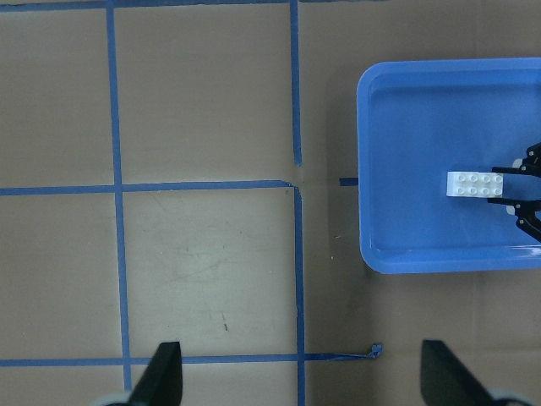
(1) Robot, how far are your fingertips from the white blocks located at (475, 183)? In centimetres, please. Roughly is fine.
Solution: Approximately 43 centimeters.
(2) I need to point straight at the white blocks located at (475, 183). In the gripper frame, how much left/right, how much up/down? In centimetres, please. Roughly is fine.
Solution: Move 25 centimeters to the right and 4 centimeters up.
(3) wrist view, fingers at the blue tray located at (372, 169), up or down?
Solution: Up from the camera's view.
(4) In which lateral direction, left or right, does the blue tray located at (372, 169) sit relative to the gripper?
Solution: Right!
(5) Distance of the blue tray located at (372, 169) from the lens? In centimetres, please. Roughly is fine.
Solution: About 52 centimeters.
